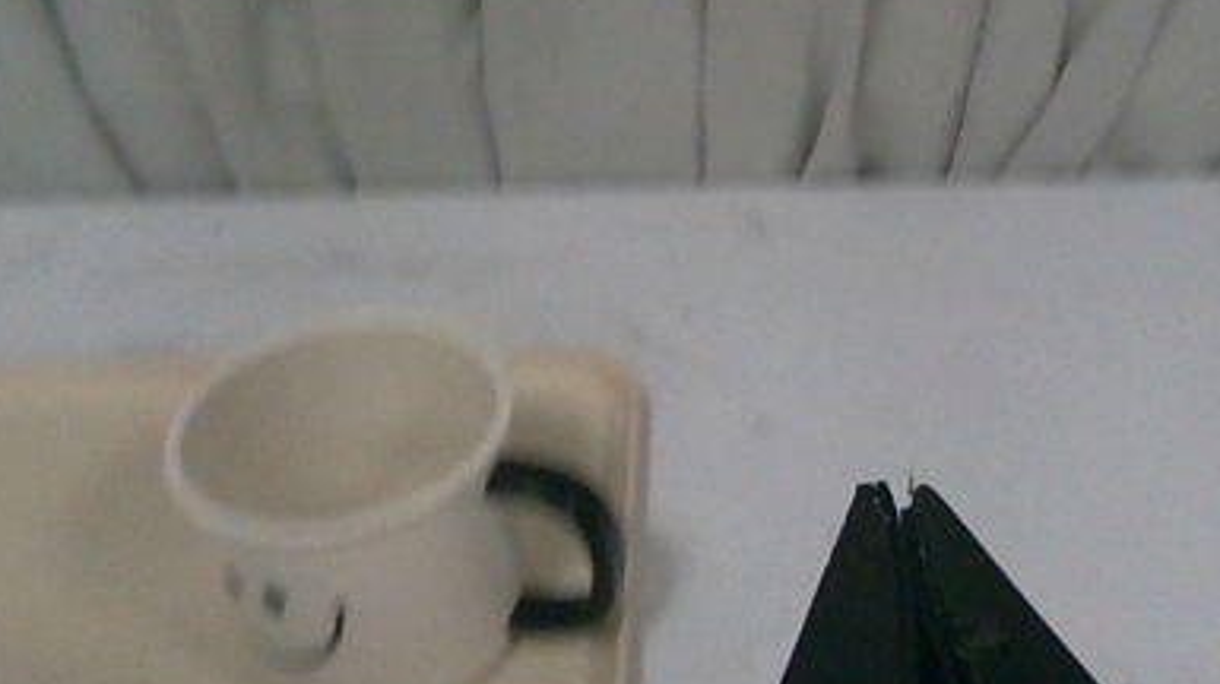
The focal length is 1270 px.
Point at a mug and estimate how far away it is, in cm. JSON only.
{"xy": [337, 463], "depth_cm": 40.7}
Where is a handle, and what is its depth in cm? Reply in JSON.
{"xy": [521, 479], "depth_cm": 34.4}
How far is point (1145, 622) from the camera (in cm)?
40.3
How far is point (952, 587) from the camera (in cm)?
8.3
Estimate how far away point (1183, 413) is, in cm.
48.7
